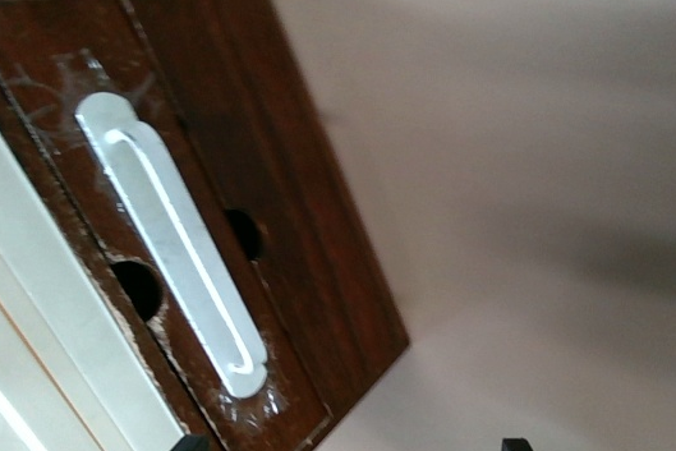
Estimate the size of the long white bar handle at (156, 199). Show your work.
Real span ≈ 21.5 cm
Endpoints: (97, 92), (261, 386)
Apparent span = √((261 − 97)² + (386 − 92)²) = 337 px
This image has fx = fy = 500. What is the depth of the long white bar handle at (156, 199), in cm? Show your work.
Depth = focal length × real span ÷ apparent span = 500 × 21.5 ÷ 337 = 31.9 cm
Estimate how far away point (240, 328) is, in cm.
31.3
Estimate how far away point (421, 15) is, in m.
0.319
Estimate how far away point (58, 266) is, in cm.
26.3
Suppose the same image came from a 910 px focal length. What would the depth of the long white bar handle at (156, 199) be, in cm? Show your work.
Depth = focal length × real span ÷ apparent span = 910 × 21.5 ÷ 337 = 58.1 cm
